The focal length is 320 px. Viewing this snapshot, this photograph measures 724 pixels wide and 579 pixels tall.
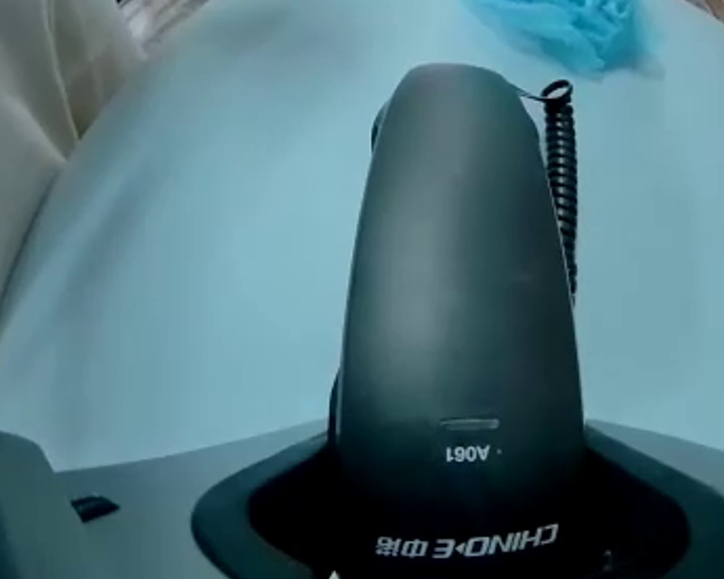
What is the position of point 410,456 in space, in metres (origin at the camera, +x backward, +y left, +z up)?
(-0.078, -0.010, -0.043)

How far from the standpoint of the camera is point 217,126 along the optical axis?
165 millimetres

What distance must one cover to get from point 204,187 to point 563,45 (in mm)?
227

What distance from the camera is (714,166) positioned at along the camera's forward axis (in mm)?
113

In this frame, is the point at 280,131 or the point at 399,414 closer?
the point at 399,414

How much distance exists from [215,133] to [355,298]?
136 millimetres

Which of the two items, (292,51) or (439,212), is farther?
(292,51)

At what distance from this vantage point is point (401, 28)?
0.561 ft

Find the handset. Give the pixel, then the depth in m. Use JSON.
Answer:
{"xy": [462, 311], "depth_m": 0.083}

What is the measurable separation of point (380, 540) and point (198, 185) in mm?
163

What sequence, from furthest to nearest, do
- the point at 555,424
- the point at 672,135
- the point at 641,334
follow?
the point at 672,135 > the point at 641,334 > the point at 555,424

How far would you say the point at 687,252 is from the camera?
106mm

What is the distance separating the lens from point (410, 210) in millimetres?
93

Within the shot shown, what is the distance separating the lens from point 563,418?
72 mm

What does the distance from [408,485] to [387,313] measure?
0.046 m

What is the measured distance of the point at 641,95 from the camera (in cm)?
13.4

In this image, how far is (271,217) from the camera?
14.3 cm

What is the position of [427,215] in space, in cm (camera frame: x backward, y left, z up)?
(-9.2, -1.9, 2.2)
